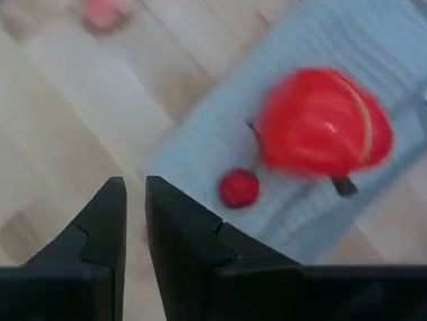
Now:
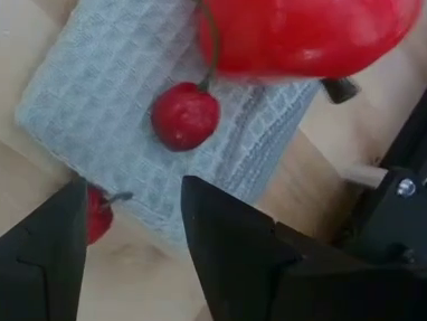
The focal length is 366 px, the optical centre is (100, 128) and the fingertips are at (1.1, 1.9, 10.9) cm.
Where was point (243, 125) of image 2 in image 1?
[287, 205]
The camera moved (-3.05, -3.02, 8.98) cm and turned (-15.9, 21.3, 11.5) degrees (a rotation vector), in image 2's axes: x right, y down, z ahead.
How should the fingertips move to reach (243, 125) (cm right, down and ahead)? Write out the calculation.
Same point in image 1: (287, 205)
Lens distortion: small
Corrected for the turn = (287, 205) rotated by (15.9, -21.3, -11.5) degrees = (137, 78)
Parallax in x = 137 − 243 = -106 px
Pixels from centre = 137 − 100 = 37 px
Depth = (focal length × move right − pixels from centre × move ahead) ÷ parallax = (366 × (-3.05) − 37 × 8.98) ÷ (-106) = (-1116.3 − 332.26) ÷ (-106) = -1448.56 ÷ (-106) = 13.7 cm
Right of the camera = (x − centre x) × depth ÷ focal length = (243 − 100) × 13.7 ÷ 366 = 5.4 cm
Down from the camera = (y − centre y) × depth ÷ focal length = (125 − 128) × 13.7 ÷ 366 = -0.1 cm
From the fingertips = (right, down, depth) − fingertips = (5.4, -0.1, 13.7) − (1.1, 1.9, 10.9) = (4.3, -2.0, 2.8) cm
Between the fingers? no
